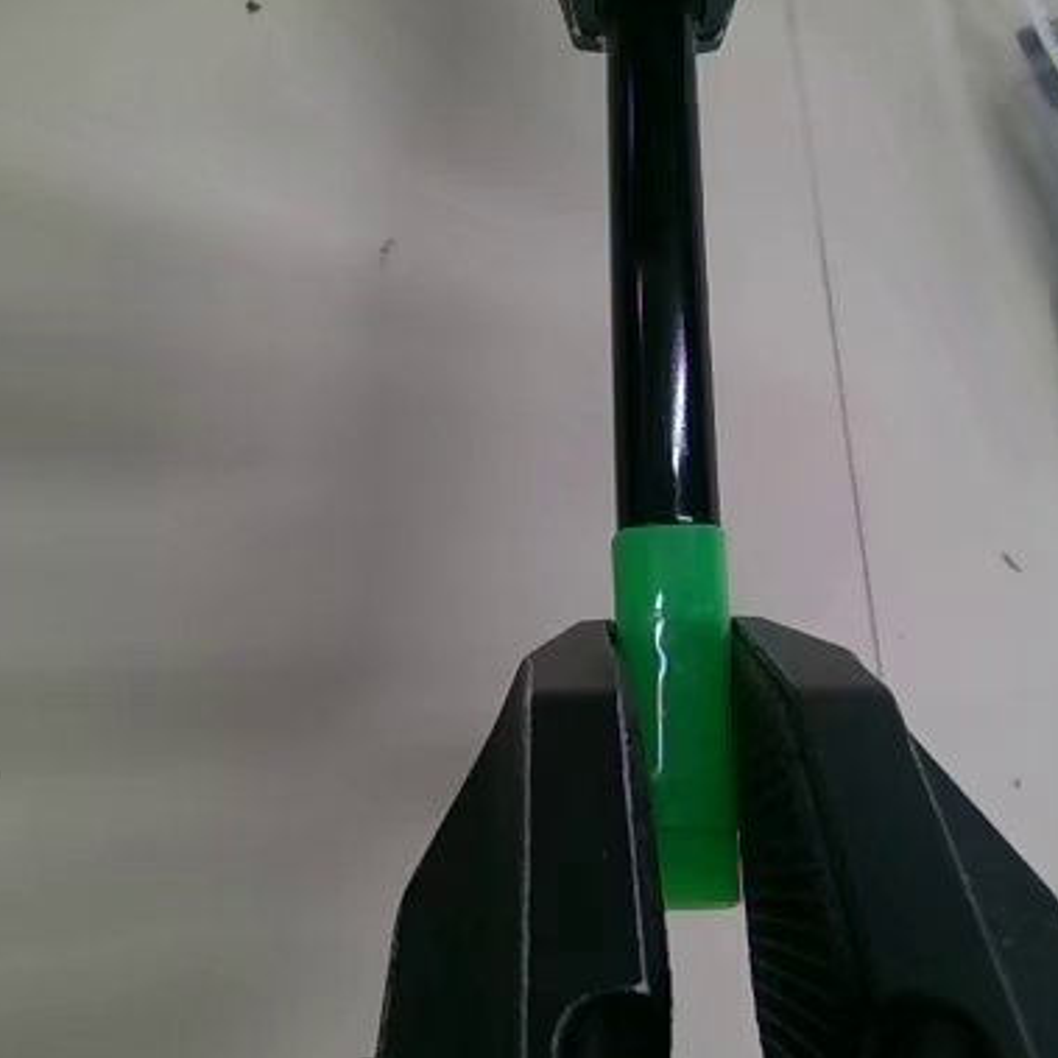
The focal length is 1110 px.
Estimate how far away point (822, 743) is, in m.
0.073
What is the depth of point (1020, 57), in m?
0.448
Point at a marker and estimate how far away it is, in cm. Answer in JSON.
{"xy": [660, 288], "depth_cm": 11.1}
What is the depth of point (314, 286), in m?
0.206
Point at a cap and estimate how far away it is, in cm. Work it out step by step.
Pixel: (676, 738)
Edge pixels: (669, 526), (682, 909)
Size in the image = sqrt((682 - 669)^2 + (909 - 526)^2) = 383 px
Actual size ≈ 3.3 cm
Distance from the camera = focal length * actual size / size in the image = 1110 * 3.3 / 383 = 9.6 cm
